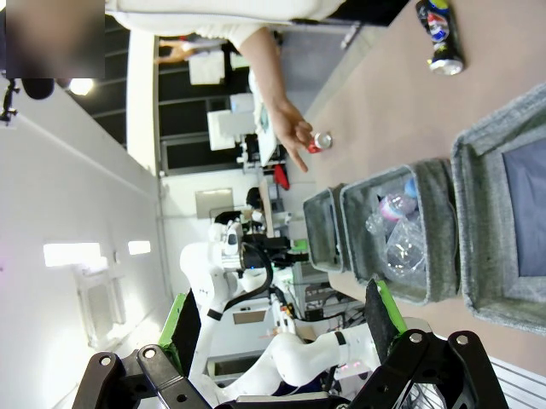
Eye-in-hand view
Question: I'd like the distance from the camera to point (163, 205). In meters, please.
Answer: Point (163, 205) sits about 5.679 meters away.

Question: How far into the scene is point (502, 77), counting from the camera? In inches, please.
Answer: Estimated at 11.4 inches.

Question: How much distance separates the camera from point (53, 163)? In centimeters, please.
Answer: About 220.2 centimeters.

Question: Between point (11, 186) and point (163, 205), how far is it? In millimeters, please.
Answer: 4083 millimeters

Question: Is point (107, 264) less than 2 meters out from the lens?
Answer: no

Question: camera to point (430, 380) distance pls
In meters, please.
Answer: Looks like 0.086 meters.

